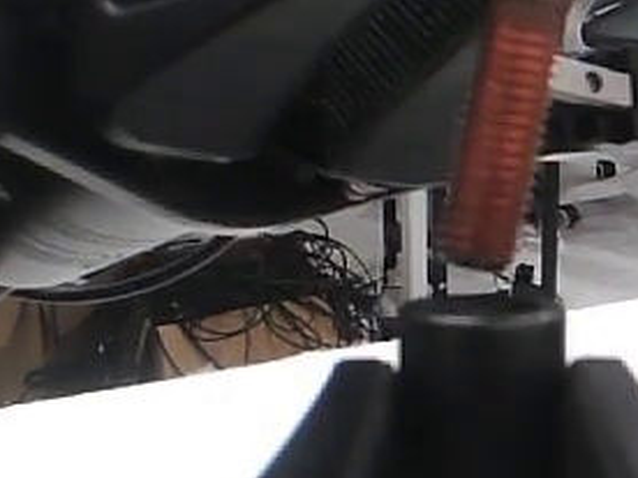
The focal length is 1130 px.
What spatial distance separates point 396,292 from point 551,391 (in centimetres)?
227.9

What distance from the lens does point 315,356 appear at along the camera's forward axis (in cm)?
81.5

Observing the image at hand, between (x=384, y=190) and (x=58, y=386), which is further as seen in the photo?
(x=58, y=386)

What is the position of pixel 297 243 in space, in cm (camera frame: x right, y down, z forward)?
(-4.3, 0.9, 234.1)

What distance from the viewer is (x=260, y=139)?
165 millimetres

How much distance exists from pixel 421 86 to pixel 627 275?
2.465 meters

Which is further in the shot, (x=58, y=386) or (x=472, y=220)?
(x=58, y=386)

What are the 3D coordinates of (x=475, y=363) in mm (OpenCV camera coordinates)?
(15, 12, 111)

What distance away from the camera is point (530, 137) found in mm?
120

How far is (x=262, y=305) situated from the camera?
2.125m

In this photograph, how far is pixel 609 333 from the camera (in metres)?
0.807

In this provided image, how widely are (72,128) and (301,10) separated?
0.048 meters

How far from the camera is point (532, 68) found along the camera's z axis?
0.391 feet

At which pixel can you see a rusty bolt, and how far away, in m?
(516, 79), 0.119 m

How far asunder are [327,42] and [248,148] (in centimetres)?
2.5

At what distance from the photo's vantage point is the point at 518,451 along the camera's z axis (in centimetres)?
11.1

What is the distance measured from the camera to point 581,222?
281.0 centimetres

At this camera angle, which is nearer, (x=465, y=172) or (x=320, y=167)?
(x=465, y=172)
